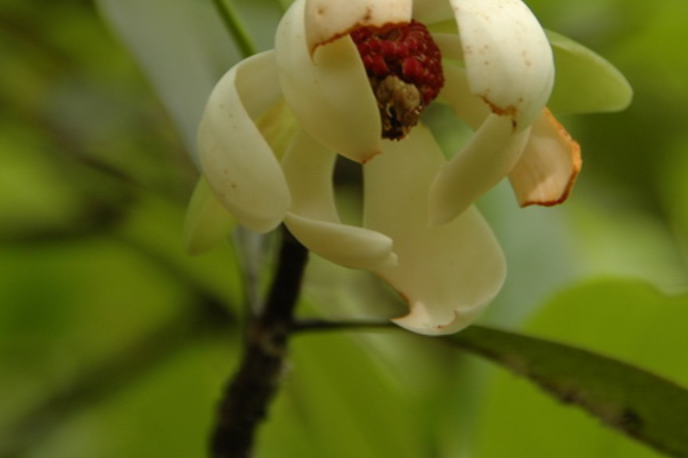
Question: For a two-finger grasp, how wide is the white petal at (426, 249)? Give it in centimetres.
Answer: 1.9 centimetres

Question: Camera-to-red flower center range? Give it in centimetres.
Answer: 31.7 centimetres

Question: Let me know the depth of the white flower. Give it in centimetres.
Answer: 30.7 centimetres

